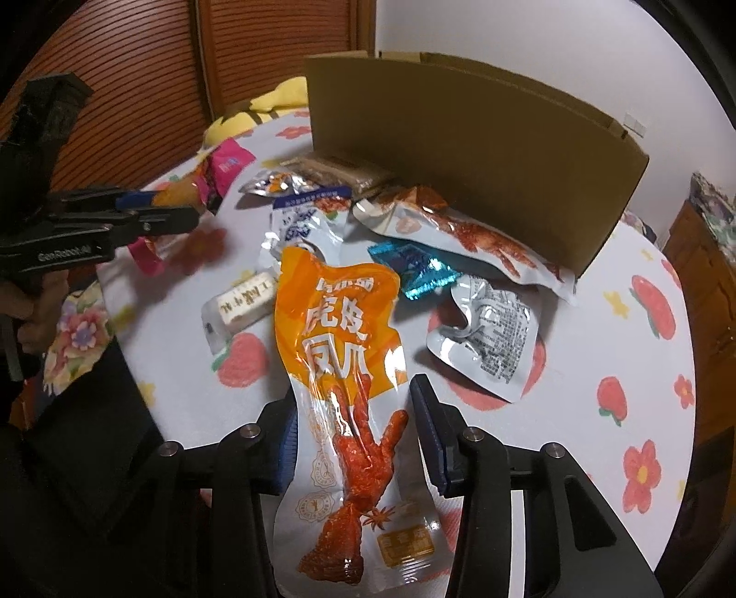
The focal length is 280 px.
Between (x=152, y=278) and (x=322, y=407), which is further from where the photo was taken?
(x=152, y=278)

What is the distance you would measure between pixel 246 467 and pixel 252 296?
0.367ft

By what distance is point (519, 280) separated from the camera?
5.99 inches

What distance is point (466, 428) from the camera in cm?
7.8

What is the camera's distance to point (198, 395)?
0.443 ft

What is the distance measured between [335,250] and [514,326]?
12.3 centimetres

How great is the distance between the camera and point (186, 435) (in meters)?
0.121

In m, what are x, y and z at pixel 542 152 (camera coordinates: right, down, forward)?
(0.121, -0.101, 0.140)

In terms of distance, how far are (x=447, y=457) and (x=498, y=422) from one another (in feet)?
0.252

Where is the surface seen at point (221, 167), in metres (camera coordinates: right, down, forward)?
(-0.090, -0.089, 0.153)

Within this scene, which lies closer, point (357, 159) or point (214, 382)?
point (214, 382)

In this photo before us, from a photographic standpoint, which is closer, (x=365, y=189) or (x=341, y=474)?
(x=341, y=474)

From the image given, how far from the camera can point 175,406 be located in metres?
0.129

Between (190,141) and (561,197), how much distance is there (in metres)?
0.957

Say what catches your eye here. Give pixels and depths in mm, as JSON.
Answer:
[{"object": "long chicken-foot pouch", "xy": [479, 238], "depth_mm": 178}, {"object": "orange chicken-foot packet", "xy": [341, 350], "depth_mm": 119}, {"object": "blue foil packet", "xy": [421, 271], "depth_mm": 161}, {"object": "silver pouch", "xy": [490, 340], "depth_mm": 136}, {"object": "white bar", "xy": [244, 303], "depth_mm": 155}]

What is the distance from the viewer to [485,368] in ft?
0.450

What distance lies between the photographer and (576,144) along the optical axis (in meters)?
0.117

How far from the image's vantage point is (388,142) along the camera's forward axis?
22.1 cm
